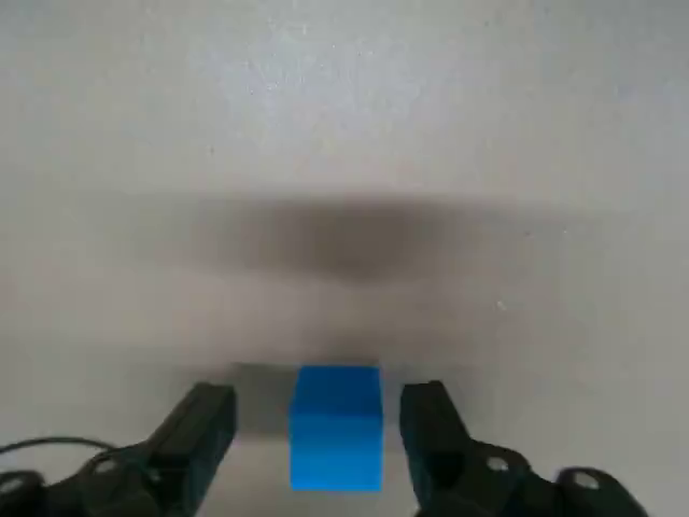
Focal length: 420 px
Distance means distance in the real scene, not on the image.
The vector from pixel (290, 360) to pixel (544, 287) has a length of 11.4cm.
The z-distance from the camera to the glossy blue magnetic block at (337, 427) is 14.8cm.
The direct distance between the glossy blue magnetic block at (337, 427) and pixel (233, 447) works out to 7.5cm.
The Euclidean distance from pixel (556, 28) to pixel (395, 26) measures 5.9cm.
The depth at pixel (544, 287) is 17.6cm.
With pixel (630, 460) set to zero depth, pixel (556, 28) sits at -4.4cm.
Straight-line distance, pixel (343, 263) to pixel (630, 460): 16.7cm.
